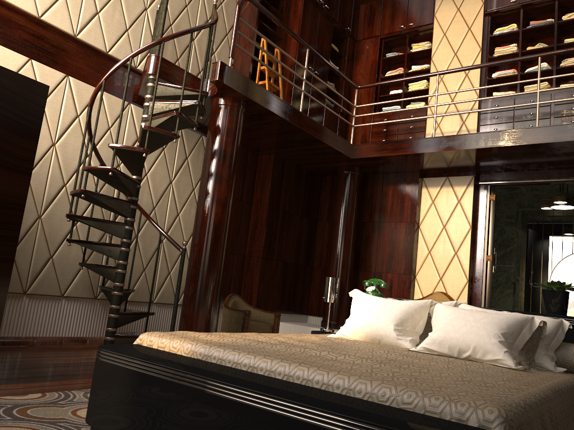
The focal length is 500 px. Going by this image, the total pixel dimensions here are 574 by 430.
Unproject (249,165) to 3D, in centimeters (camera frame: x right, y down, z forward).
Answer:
(-44, -58, 581)

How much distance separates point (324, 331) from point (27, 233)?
2360mm

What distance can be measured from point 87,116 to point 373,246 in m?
3.57

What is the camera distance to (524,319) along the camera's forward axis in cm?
242

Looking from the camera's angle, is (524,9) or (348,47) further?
(348,47)

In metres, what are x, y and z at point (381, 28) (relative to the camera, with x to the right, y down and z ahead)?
(1.28, -2.52, 6.73)

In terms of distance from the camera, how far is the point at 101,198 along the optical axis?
3624mm

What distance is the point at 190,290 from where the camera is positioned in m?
4.01

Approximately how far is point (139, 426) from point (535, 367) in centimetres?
184

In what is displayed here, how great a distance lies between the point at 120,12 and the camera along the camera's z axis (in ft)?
14.5

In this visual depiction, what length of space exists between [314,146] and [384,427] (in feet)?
14.4

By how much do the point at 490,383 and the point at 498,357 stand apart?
0.71 meters

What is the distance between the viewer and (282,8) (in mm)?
6075

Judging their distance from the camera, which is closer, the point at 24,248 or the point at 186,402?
the point at 186,402

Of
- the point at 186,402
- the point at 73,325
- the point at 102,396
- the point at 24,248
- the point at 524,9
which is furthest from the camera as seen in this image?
the point at 524,9

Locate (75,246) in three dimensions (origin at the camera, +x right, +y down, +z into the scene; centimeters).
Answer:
(-174, 26, 408)

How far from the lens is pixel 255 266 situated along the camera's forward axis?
5.64 m

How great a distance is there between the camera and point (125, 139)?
446cm

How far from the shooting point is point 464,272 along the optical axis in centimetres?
540

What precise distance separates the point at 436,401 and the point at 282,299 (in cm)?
464

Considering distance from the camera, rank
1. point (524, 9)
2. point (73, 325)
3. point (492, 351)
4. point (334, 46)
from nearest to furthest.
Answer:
point (492, 351), point (73, 325), point (524, 9), point (334, 46)

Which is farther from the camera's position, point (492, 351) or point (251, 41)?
point (251, 41)

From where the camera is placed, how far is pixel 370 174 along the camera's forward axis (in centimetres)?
620
